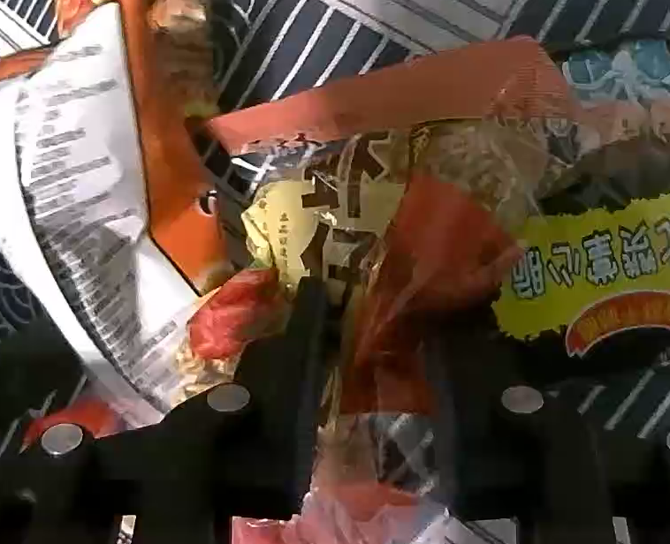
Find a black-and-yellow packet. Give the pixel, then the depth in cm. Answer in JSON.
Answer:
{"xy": [619, 279], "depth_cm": 11.5}

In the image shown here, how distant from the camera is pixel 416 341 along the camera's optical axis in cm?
10.7

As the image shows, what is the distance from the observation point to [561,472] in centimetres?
6.6

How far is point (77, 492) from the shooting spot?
6.6cm

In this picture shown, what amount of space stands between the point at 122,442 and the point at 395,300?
5.6 centimetres

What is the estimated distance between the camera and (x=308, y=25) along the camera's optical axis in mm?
164

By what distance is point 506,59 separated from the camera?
96mm

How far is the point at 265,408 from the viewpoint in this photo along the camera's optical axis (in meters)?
0.086

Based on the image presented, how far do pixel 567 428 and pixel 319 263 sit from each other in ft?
0.227

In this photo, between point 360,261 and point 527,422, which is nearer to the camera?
point 527,422

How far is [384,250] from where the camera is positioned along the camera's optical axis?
0.353ft

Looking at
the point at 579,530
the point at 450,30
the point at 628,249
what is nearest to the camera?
the point at 579,530

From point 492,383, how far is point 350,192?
5.3 cm

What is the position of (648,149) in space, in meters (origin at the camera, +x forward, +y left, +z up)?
(0.112, -0.075, 0.026)

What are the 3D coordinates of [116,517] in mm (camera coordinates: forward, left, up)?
(74, 34, -40)

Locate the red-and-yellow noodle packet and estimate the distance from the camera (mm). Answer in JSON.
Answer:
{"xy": [362, 208], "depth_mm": 117}

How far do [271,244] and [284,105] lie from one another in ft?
0.110

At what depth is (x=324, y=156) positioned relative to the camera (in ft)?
0.402

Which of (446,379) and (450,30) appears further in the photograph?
(450,30)
